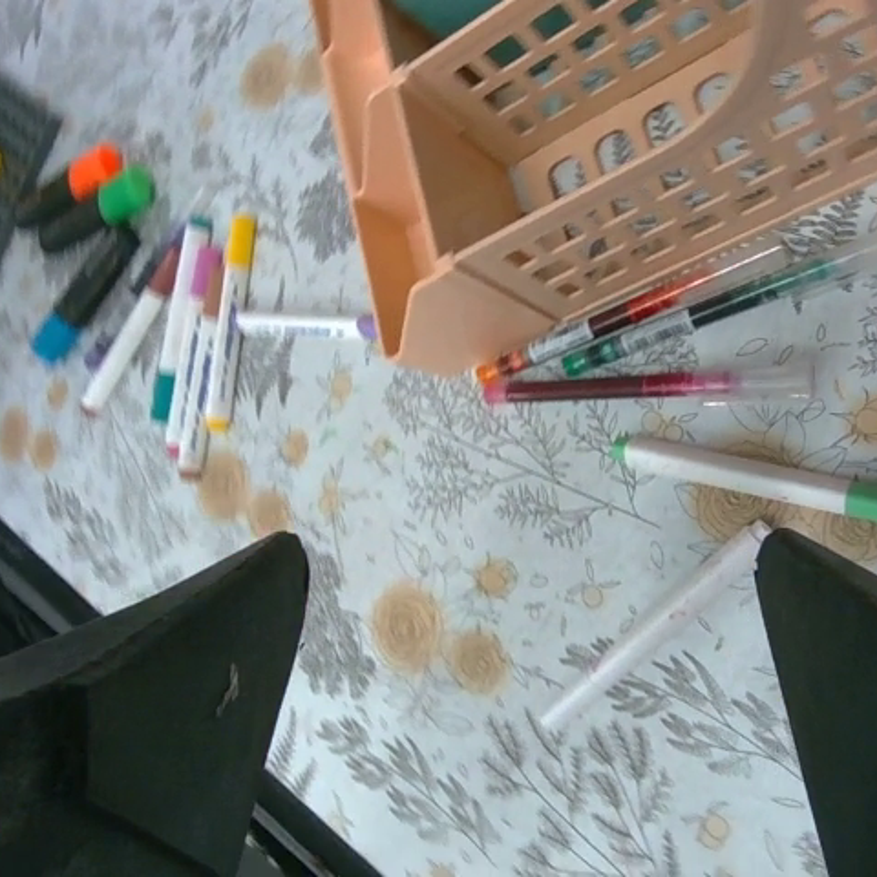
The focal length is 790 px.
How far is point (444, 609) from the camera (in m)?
0.36
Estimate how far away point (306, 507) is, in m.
0.41
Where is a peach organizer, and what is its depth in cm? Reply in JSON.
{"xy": [583, 145], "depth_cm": 34.8}
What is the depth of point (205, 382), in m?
0.44
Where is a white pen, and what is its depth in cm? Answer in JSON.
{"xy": [196, 232], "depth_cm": 46.0}
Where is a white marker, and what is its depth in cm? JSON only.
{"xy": [729, 565], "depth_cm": 29.8}
